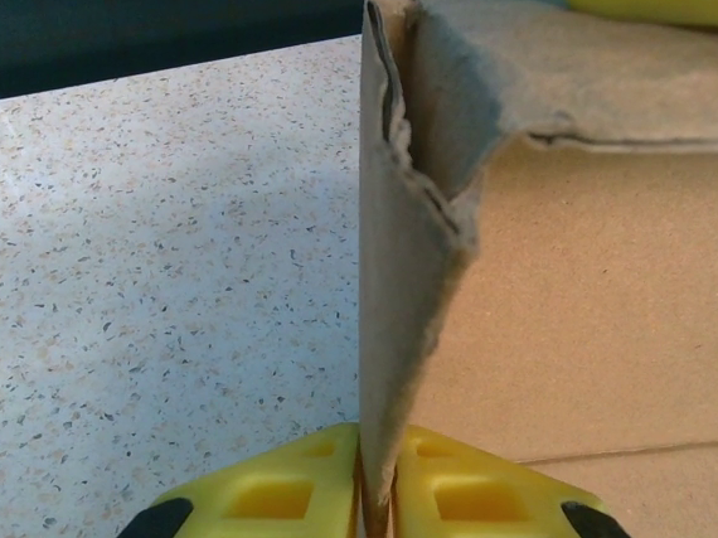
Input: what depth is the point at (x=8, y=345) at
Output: 19.8 centimetres
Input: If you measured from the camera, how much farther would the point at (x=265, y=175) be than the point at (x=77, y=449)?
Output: 9.4 centimetres
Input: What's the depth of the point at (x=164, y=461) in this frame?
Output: 17.6 centimetres
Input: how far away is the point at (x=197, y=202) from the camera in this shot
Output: 25.4 centimetres
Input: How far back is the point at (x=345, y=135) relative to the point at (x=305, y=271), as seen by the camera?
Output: 6.5 centimetres
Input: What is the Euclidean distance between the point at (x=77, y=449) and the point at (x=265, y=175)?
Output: 15.7 centimetres
